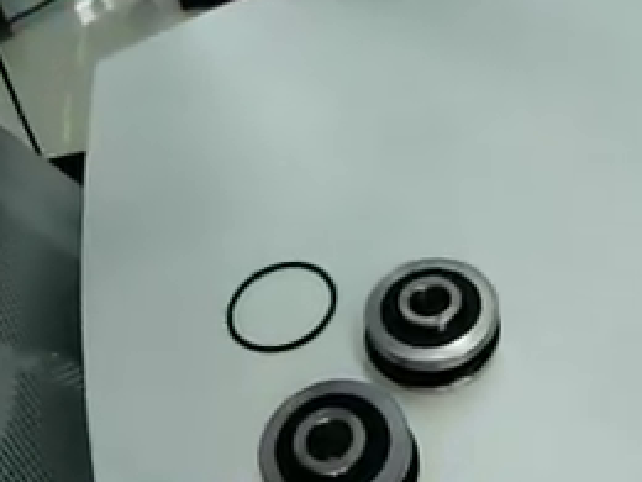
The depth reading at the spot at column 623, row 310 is 15.7 cm.
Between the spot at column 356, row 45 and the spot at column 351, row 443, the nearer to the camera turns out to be the spot at column 351, row 443.
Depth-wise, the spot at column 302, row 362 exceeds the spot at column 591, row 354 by 2.8 cm.
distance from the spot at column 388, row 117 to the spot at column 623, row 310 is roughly 16.8 cm
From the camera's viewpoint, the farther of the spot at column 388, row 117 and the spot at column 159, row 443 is the spot at column 388, row 117.
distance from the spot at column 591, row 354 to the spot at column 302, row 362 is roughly 9.7 cm
